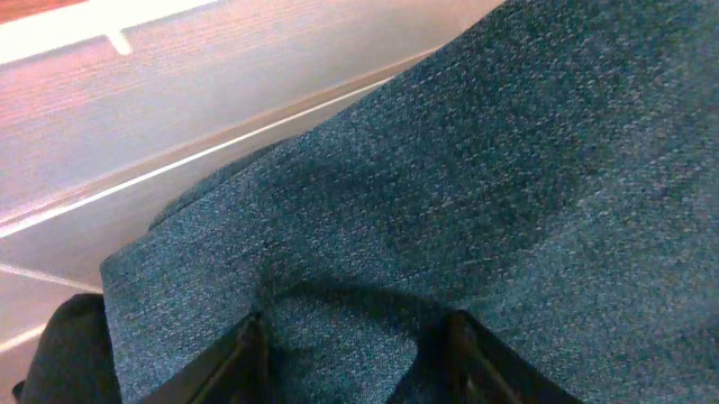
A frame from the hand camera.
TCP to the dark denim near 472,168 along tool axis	0.016 meters
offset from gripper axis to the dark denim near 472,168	right: 0.029 meters, then up: 0.039 meters
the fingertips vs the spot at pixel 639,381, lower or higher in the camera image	higher
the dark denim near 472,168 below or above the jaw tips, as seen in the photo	above
